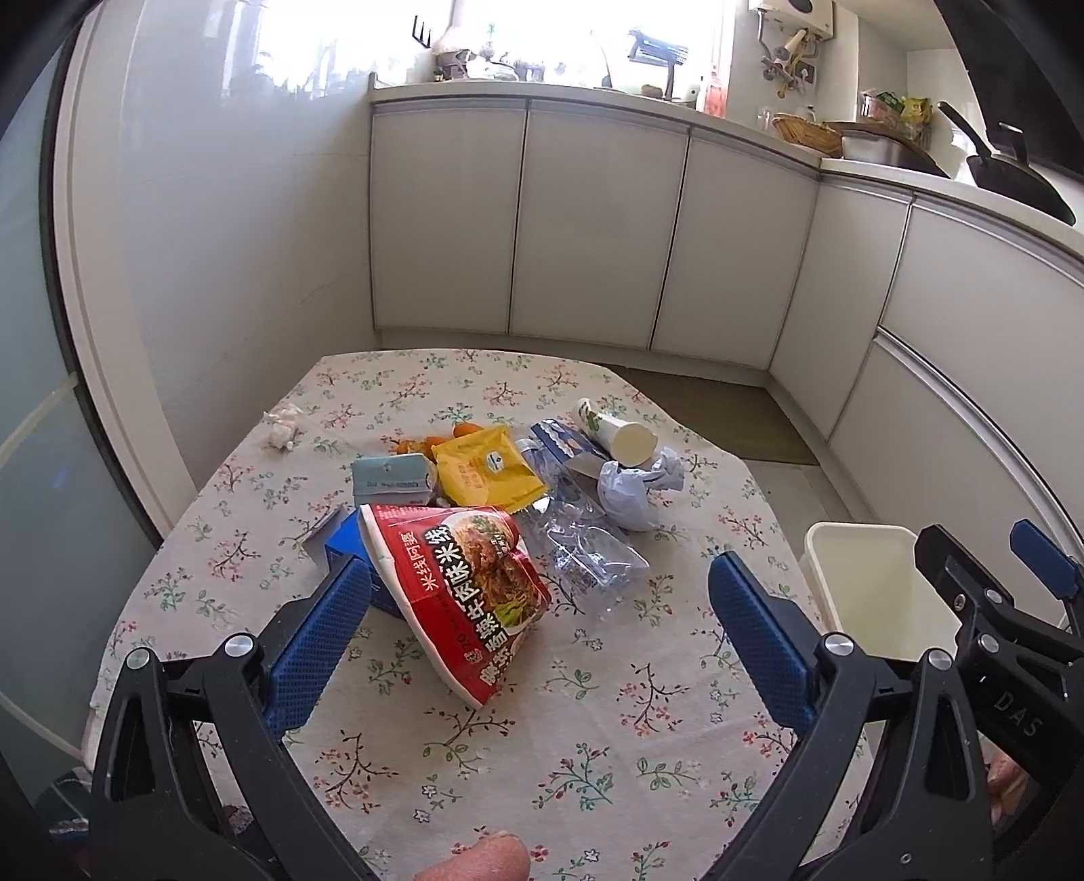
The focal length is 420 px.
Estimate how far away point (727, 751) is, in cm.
20.3
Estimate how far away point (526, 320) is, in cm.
111.2
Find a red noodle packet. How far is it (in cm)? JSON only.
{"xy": [461, 596], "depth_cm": 22.0}
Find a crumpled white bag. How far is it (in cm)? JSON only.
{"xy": [630, 491], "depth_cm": 32.4}
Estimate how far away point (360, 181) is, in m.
0.822
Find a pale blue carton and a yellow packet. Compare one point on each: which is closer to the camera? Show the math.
Pale blue carton: at (392, 478), depth ≈ 25.7 cm
Yellow packet: at (484, 475), depth ≈ 35.0 cm
Depths: 25.7 < 35.0
Closer: pale blue carton
